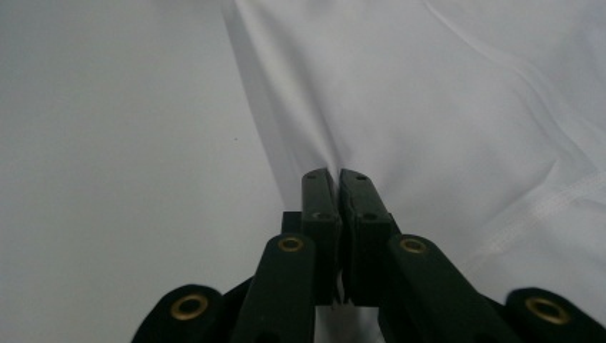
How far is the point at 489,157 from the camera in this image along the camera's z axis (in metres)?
0.13

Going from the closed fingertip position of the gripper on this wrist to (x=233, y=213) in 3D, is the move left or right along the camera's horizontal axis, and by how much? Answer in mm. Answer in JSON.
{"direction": "left", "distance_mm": 37}

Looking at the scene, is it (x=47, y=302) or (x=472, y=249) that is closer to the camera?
(x=472, y=249)

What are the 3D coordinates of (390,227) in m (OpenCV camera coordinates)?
(0.021, 0.013, 0.073)

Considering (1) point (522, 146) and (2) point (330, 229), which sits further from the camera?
(1) point (522, 146)

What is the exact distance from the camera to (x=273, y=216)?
12.5 cm

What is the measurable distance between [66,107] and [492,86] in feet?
0.69

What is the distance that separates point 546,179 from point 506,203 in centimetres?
2.2

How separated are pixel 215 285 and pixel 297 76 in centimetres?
10.1

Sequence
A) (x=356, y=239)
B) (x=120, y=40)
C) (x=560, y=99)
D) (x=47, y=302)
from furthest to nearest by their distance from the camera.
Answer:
(x=120, y=40) → (x=560, y=99) → (x=47, y=302) → (x=356, y=239)

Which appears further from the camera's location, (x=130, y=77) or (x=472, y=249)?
(x=130, y=77)

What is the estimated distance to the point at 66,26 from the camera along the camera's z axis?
17.9cm

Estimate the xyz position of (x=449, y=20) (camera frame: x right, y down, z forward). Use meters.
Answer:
(0.084, -0.086, 0.176)

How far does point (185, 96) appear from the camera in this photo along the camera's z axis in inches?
6.16

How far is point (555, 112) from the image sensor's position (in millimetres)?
141

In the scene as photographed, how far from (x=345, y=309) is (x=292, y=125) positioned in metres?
0.07

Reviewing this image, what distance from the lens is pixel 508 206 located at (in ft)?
0.40

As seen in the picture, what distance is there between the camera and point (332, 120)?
5.23 inches

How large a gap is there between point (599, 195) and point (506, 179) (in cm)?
3.5

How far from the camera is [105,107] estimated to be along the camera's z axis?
0.502 ft

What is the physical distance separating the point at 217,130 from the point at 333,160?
0.06 meters

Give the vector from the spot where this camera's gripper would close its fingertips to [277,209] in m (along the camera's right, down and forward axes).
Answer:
(-0.018, 0.008, 0.009)

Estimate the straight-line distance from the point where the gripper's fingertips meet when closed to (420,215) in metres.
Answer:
0.04

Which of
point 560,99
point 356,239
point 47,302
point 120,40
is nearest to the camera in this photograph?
point 356,239

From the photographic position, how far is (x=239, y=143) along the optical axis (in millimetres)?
144

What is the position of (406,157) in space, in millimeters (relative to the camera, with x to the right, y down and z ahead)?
(41, -5, 123)

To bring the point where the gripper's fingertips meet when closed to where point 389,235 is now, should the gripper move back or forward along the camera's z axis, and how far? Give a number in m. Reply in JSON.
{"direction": "back", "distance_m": 0.039}
